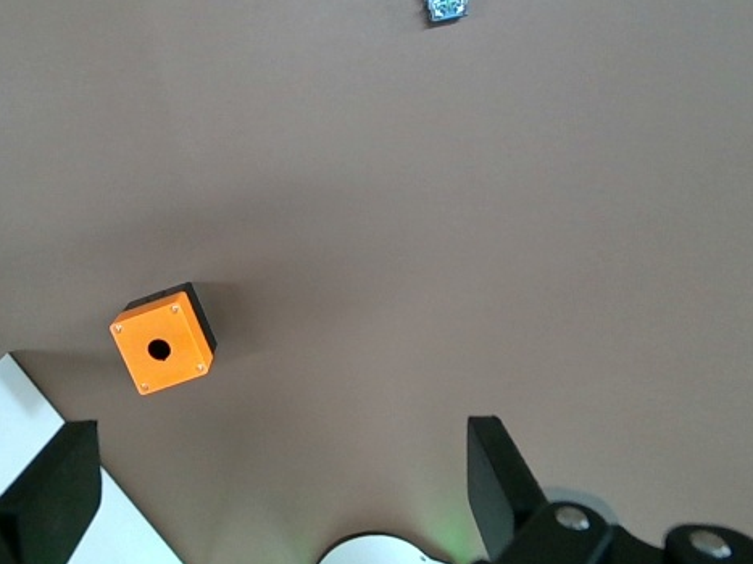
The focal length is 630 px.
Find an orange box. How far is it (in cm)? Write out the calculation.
Location: (165, 340)
Edges: (147, 297), (182, 380)
Size in the image = √((182 − 147)² + (380 − 297)²) = 90 px
True size ≈ 8.8 cm
Distance from the camera = focal length × true size / size in the image = 630 × 8.8 / 90 = 61.6 cm
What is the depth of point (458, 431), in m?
0.683
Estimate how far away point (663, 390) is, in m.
0.675
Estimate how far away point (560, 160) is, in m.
0.624
